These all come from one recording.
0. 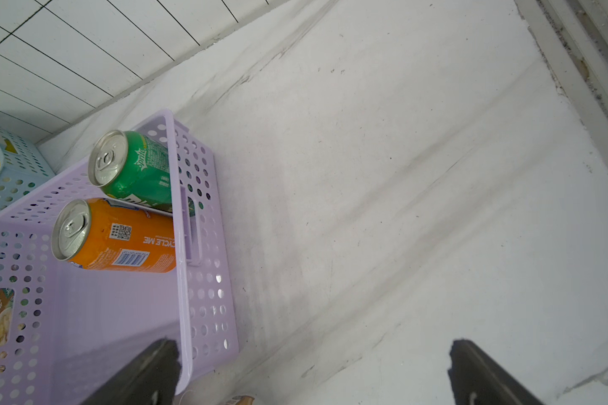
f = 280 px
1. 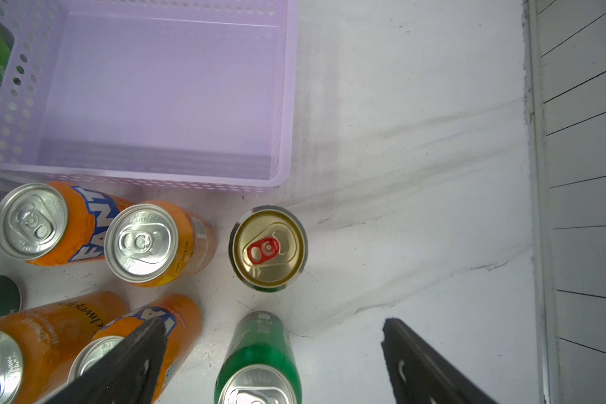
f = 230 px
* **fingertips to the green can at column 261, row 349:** 1.1cm to the left; 8.3cm down; 4.4cm forward
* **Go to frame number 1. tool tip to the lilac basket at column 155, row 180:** 18.8cm
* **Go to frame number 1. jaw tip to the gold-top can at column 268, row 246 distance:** 8.0cm
